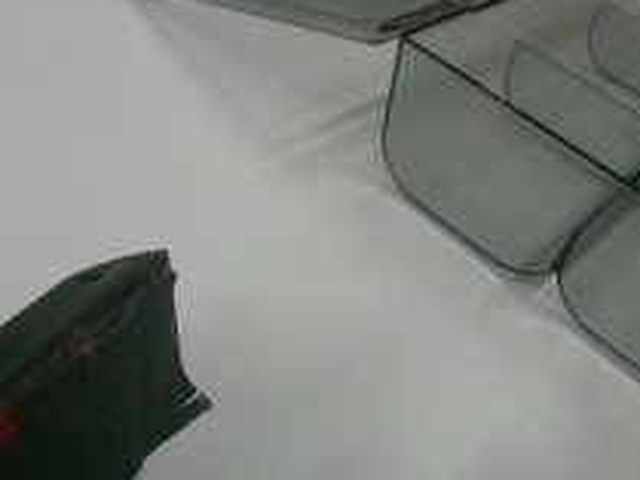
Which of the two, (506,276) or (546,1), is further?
(546,1)

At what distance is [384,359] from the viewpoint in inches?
5.90

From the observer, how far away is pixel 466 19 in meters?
0.176

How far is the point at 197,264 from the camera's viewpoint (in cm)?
16.4

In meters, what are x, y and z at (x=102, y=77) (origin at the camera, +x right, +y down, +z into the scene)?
(-0.062, -0.047, 0.209)

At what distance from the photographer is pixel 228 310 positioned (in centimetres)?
15.6

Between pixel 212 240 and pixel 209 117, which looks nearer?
pixel 212 240

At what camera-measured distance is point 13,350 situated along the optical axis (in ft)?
0.223

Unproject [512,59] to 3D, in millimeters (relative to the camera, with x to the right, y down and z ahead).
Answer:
(62, -58, 209)

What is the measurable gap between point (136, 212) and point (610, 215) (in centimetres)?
11.4

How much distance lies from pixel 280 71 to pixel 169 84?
0.035 meters

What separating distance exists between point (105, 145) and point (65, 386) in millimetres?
131

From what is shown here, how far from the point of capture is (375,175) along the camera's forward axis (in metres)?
0.193

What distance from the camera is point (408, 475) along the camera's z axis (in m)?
0.131

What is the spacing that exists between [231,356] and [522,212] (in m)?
0.076

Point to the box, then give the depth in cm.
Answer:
[470,181], 16.6 cm

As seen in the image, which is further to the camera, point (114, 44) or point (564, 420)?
point (114, 44)

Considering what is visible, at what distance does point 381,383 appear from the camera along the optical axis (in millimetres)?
146
